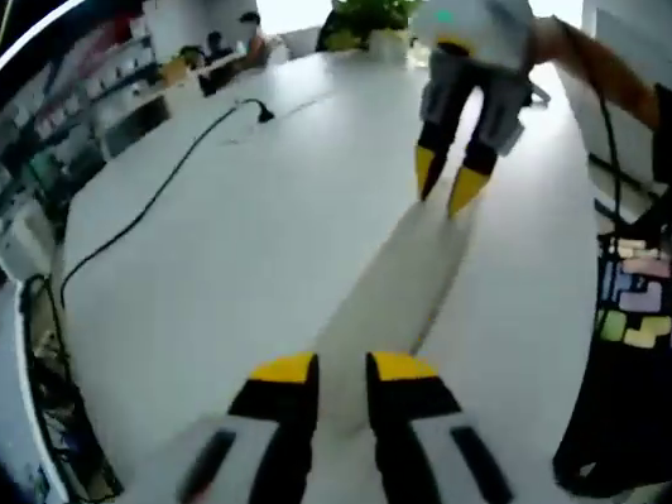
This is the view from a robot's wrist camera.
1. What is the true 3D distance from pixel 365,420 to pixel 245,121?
I get 612 mm.
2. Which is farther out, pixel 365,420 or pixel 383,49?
I think pixel 383,49.
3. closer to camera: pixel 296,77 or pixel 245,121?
Pixel 245,121 is nearer.
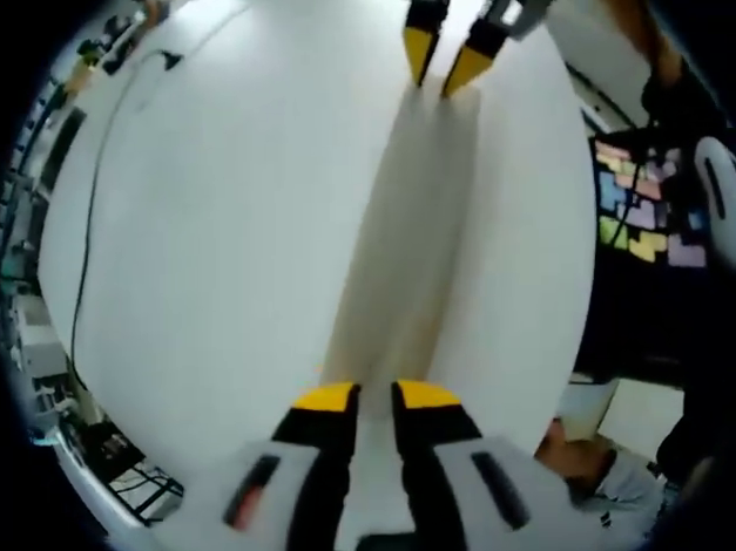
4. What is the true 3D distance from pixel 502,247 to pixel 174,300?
I get 252 mm.
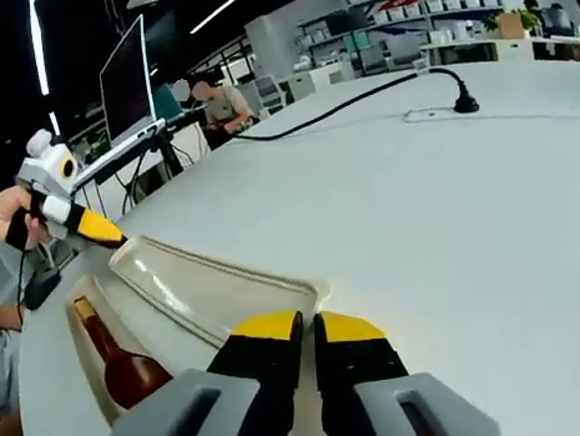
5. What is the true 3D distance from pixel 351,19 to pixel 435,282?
I get 3836 mm.
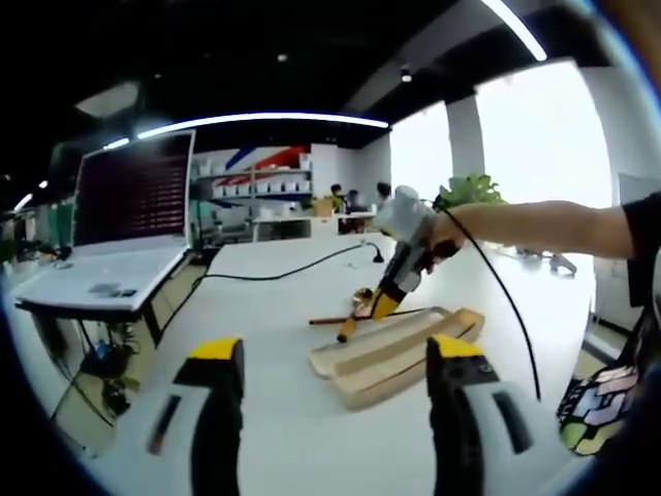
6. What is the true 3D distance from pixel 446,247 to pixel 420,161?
I get 3805 mm.
